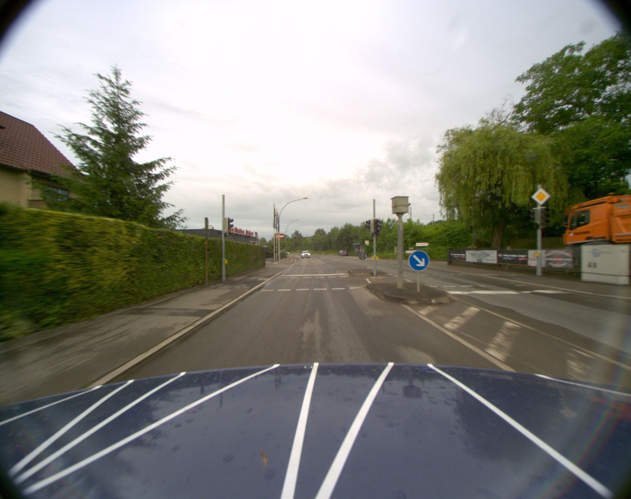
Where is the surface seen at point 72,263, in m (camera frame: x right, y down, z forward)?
(-4.67, 0.21, 4.24)

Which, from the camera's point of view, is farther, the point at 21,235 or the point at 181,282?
the point at 181,282

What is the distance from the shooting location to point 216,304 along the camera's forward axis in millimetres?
6924

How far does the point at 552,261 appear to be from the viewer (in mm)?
10096

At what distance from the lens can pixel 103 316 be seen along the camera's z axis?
4927mm

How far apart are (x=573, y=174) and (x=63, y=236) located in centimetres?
2267

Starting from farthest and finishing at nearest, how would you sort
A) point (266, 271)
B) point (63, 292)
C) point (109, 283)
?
point (266, 271) > point (109, 283) > point (63, 292)

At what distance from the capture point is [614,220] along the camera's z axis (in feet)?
28.7

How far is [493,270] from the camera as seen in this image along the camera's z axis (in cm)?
1360

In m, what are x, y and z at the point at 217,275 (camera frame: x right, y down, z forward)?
(-4.74, 1.10, 10.56)

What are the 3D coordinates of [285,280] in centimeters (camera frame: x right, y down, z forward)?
(-175, 159, 1255)

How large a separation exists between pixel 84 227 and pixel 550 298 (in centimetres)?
1248

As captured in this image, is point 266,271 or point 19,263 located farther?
point 266,271

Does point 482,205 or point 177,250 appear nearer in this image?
point 177,250

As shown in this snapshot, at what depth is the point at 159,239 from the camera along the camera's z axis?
256 inches

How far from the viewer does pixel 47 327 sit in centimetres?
391

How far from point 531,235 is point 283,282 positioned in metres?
22.5

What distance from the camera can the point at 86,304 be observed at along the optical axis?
4.53 metres

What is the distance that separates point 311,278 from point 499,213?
17429 mm

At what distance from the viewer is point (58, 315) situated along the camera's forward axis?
4091mm

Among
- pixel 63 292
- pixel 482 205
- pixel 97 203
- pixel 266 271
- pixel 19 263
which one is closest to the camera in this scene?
pixel 19 263

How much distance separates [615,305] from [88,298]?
1311 cm

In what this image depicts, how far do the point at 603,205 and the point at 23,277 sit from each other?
17781 mm
